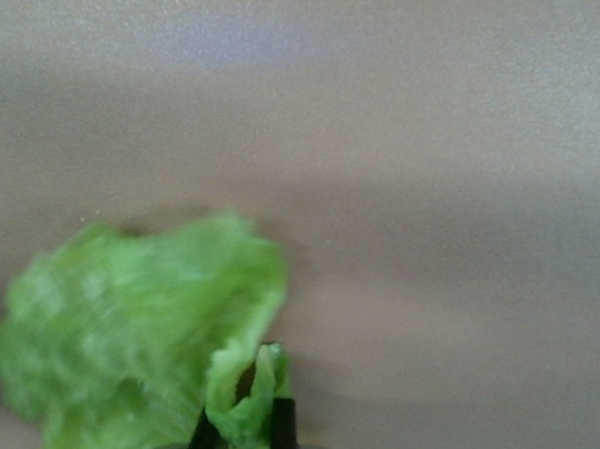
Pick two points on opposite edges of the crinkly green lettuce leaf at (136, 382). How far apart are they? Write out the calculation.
True size ≈ 9.5 cm
Edges: (3, 385), (286, 379)
Apparent size = √((286 - 3)² + (385 - 379)²) = 283 px
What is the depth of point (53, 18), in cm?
13.1
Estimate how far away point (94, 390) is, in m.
0.150
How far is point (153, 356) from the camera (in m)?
0.145
